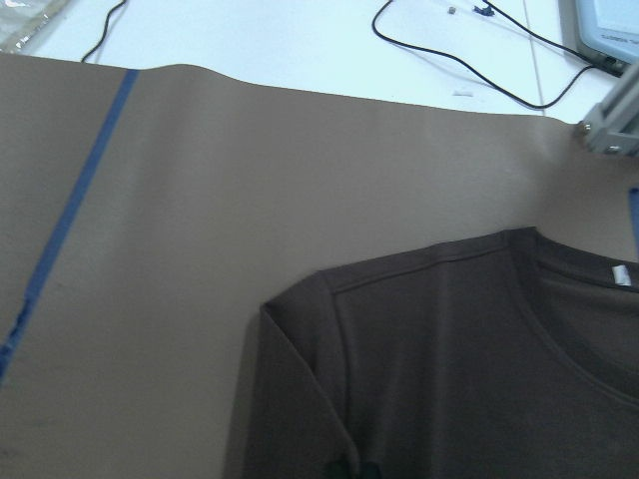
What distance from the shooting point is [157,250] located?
0.299 meters

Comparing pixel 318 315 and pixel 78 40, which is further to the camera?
pixel 78 40

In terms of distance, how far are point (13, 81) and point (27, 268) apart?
0.167 meters

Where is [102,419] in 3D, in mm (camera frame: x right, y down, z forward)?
(-117, 95, 249)

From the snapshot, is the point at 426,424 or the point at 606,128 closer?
the point at 426,424

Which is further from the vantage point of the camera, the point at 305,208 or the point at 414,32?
the point at 414,32

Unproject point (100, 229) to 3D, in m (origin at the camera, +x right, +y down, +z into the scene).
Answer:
(-0.143, -0.009, 0.302)

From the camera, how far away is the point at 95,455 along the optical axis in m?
0.241

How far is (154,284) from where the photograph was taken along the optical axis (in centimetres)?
28.8

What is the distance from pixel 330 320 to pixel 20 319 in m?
0.182

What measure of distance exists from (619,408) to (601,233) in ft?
0.413

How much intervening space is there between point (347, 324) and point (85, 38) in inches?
19.45

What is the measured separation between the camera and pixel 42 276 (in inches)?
11.16

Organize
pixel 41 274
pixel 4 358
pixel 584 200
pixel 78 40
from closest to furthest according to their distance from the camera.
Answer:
pixel 4 358
pixel 41 274
pixel 584 200
pixel 78 40

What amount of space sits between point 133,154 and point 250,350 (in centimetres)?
16.8

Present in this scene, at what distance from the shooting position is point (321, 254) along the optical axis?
309 millimetres

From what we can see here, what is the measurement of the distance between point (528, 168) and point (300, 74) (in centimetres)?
30.0

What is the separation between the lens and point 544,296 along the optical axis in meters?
0.310

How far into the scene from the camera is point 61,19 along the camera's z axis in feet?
1.849

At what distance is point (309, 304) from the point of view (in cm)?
29.2

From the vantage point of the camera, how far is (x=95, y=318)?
0.275m

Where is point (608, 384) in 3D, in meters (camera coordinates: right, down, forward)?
(0.178, 0.088, 0.286)

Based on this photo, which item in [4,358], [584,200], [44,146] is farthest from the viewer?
[584,200]
